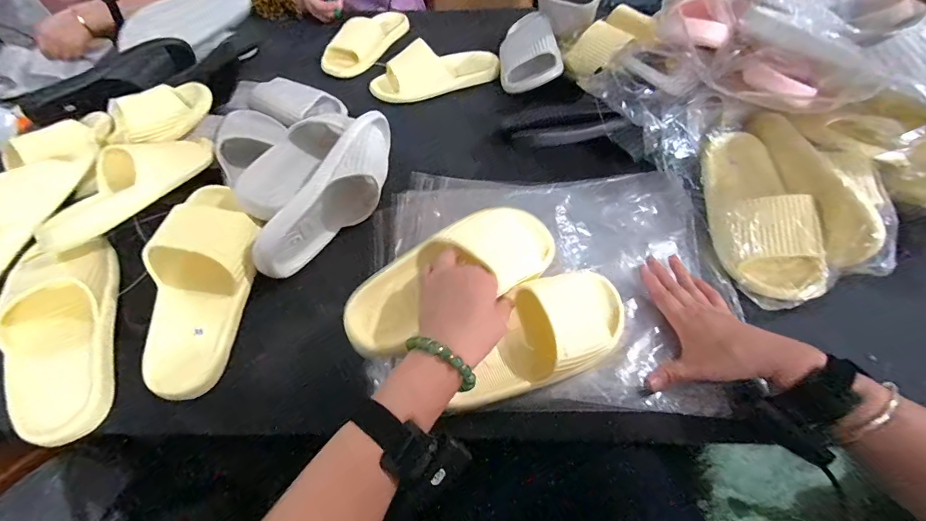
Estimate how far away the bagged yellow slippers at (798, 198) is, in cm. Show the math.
Edges: (777, 112), (777, 310)
True span across the line of sight ≈ 24.8 cm
Apparent span = 310 - 112 = 198 px
Focal length ≈ 410 px
Depth = focal length × true span / apparent span = 410 × 24.8 / 198 = 51.4 cm
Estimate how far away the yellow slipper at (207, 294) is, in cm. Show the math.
Edges: (206, 185), (185, 399)
True span across the line of sight ≈ 24.7 cm
Apparent span = √((206 - 185)² + (399 - 185)²) = 215 px
Depth = focal length × true span / apparent span = 410 × 24.7 / 215 = 47.1 cm
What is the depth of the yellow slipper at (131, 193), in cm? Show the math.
Edges: (40, 246), (207, 140)
True span across the line of sight ≈ 24.9 cm
Apparent span = √((207 - 40)² + (246 - 140)²) = 198 px
Depth = focal length × true span / apparent span = 410 × 24.9 / 198 = 51.6 cm
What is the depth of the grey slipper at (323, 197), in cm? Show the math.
Edges: (388, 122), (260, 273)
True span across the line of sight ≈ 25.7 cm
Apparent span = √((388 - 260)² + (273 - 122)²) = 198 px
Depth = focal length × true span / apparent span = 410 × 25.7 / 198 = 53.2 cm
